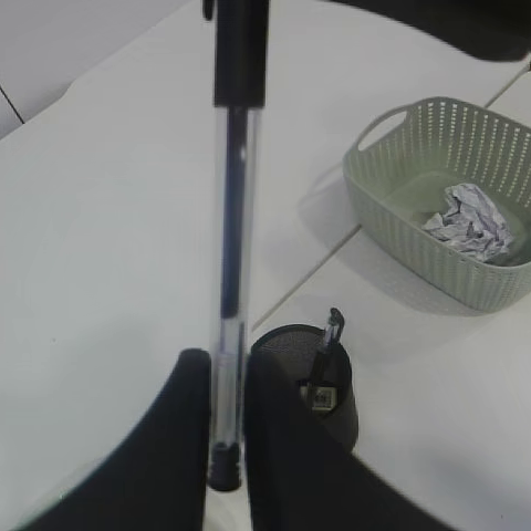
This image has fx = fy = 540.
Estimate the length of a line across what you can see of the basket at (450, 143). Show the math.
Physical size ≈ 17.4 cm
Edge pixels: (415, 272), (511, 119)
Apparent size = √((511 - 415)² + (272 - 119)²) = 181 px
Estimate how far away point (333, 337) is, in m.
0.406
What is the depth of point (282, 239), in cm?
62.0
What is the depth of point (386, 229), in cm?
52.8
